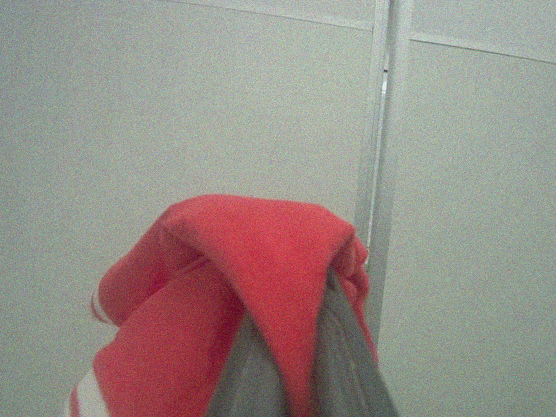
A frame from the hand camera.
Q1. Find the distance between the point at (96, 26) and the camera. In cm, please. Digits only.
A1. 55.4

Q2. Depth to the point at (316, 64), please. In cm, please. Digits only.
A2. 57.0

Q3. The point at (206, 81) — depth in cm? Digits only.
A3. 56.2

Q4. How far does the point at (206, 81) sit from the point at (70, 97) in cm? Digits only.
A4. 23.7

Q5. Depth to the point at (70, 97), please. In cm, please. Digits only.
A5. 55.1

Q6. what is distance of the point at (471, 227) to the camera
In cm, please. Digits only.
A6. 57.6

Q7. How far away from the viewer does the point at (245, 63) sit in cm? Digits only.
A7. 56.5

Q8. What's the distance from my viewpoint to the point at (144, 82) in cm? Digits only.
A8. 55.8

